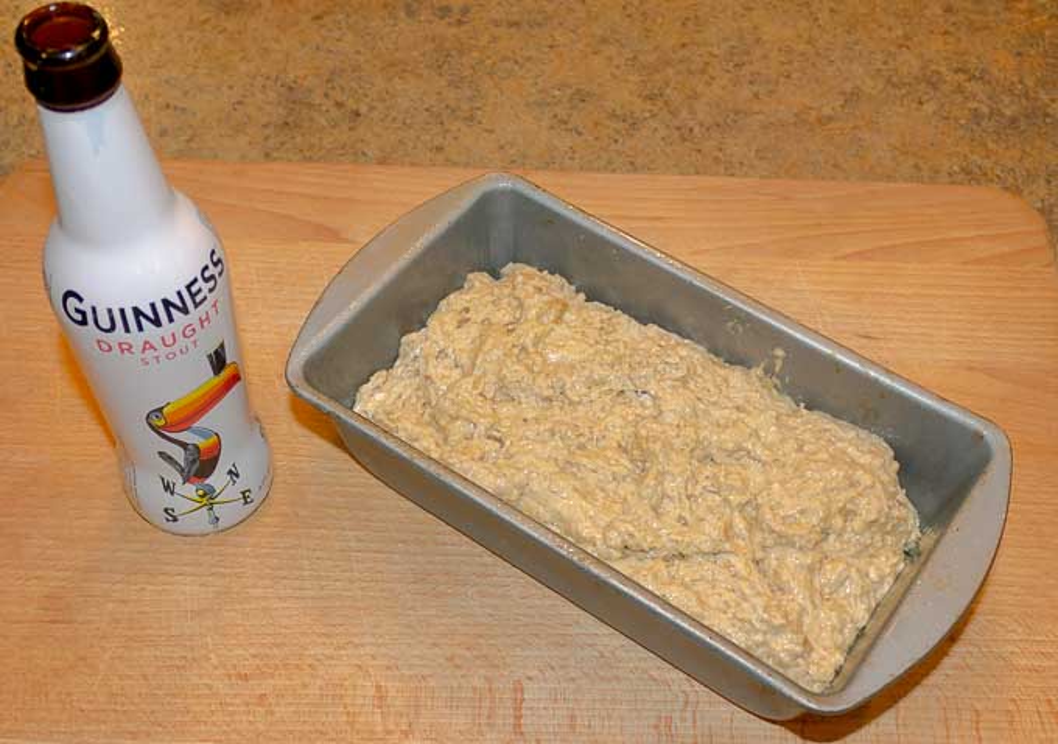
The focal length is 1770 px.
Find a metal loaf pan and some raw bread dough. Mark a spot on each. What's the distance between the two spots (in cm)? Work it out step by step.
Metal loaf pan: at (691, 312), depth ~ 68.6 cm
Raw bread dough: at (658, 461), depth ~ 65.1 cm
Gap in the image plane ~ 5.8 cm
Depth gap = 68.6 - 65.1 = 3.5 cm
Distance = sqrt(gap in the image plane**2 + depth gap**2) = sqrt(5.8**2 + 3.5**2) = 6.8 cm
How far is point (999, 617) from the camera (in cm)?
65.2
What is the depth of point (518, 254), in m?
0.720
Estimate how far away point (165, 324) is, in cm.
58.1
